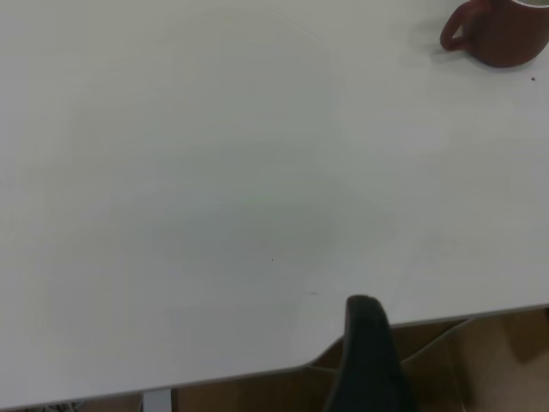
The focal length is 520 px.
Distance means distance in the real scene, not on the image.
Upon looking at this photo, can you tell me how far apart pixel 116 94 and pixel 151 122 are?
5.4cm

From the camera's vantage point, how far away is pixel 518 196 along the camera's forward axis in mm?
513

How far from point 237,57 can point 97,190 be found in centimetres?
21.1

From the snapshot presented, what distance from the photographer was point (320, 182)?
0.519 m

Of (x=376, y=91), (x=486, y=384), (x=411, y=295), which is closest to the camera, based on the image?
(x=411, y=295)

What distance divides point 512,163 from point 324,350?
26.8 cm

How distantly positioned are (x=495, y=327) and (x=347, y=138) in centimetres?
76.7

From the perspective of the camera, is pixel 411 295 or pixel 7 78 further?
pixel 7 78

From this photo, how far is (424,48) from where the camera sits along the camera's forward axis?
59.3cm

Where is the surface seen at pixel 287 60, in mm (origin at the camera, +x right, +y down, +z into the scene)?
(8, -169, 585)

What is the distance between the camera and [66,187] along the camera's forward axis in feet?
1.691

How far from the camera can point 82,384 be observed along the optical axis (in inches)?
17.27

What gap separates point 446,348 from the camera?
3.621 feet

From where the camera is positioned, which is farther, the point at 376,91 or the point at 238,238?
the point at 376,91

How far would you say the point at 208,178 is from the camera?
52.0 cm

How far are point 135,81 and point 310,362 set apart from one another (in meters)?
0.348

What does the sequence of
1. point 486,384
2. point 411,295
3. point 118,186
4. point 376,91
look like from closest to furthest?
point 411,295
point 118,186
point 376,91
point 486,384

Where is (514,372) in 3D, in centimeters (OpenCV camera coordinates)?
(47.7, 32.8, 108.4)

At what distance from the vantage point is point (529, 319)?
3.701 feet

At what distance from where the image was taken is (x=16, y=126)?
21.48 inches

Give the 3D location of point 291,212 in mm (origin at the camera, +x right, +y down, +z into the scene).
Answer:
(10, 0, 505)

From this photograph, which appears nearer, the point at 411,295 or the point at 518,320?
the point at 411,295

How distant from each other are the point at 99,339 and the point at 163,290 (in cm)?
6.6
